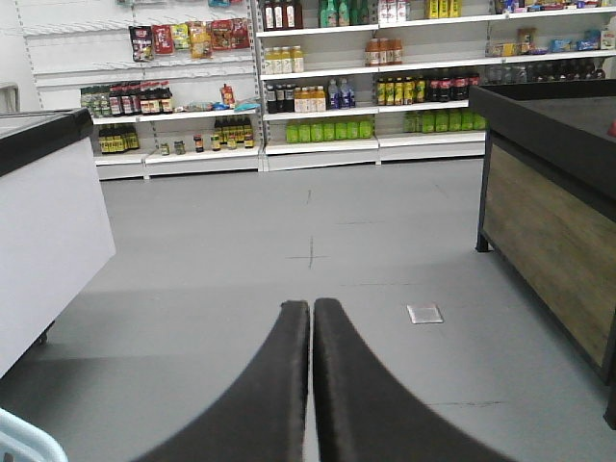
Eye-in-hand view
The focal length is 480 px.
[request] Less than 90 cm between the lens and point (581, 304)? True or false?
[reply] false
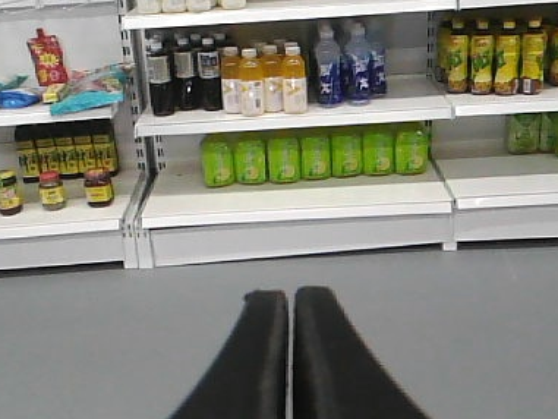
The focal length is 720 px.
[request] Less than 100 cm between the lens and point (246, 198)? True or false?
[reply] false
